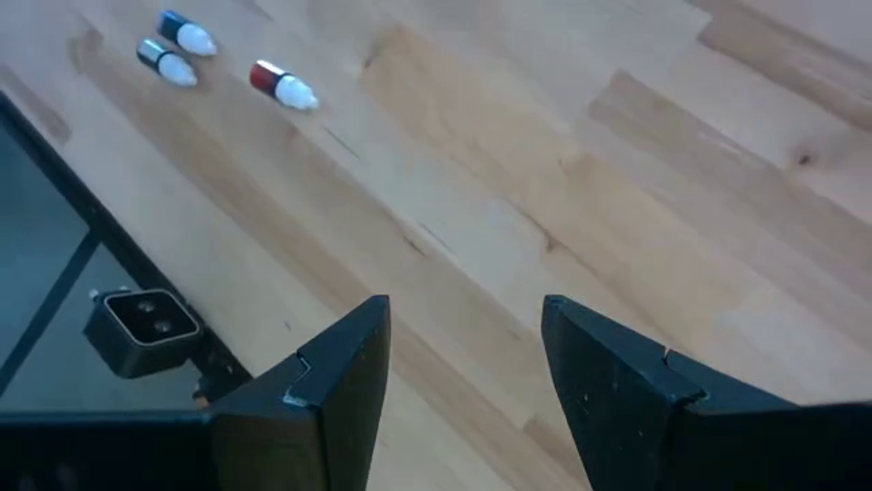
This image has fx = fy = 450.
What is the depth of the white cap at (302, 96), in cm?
26.0
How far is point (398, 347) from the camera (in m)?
0.256
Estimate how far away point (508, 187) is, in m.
0.243
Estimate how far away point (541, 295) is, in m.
0.235
